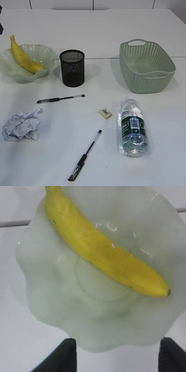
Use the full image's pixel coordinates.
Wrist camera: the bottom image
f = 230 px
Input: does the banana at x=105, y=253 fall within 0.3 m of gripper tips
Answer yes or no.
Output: Yes
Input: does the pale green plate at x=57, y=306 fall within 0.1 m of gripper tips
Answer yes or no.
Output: No
